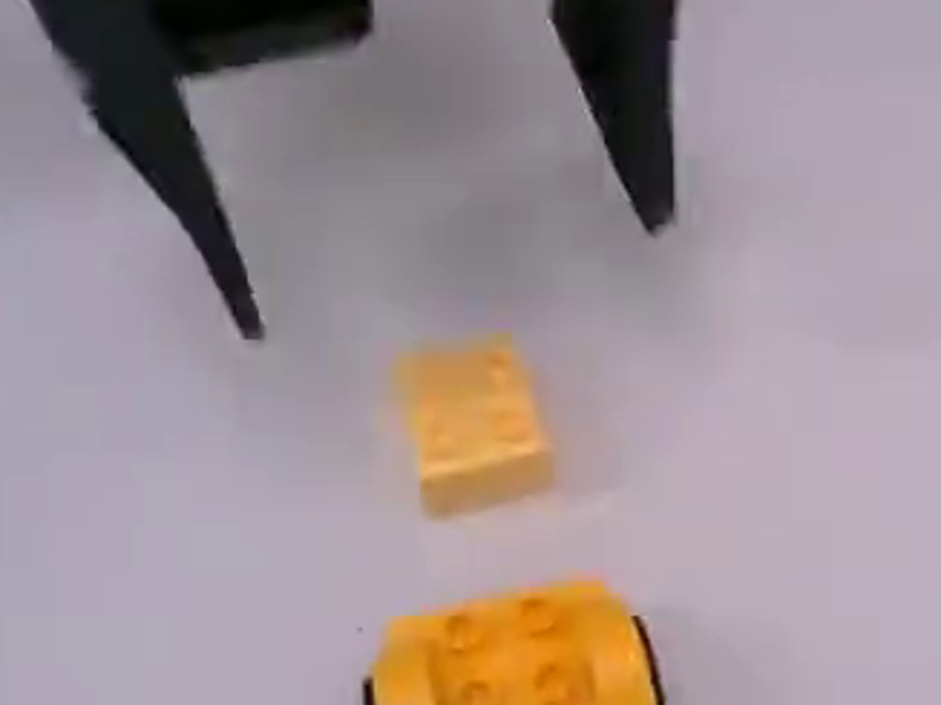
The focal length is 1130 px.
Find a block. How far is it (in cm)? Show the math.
Pixel: (467, 395)
Edges: (460, 349), (491, 504)
Size in the image = √((491 − 460)² + (504 − 349)²) = 158 px
True size ≈ 4.0 cm
Distance = focal length × true size / size in the image = 1130 × 4.0 / 158 = 28.6 cm
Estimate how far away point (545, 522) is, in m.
0.283
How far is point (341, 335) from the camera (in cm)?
31.3
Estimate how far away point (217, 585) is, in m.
0.272
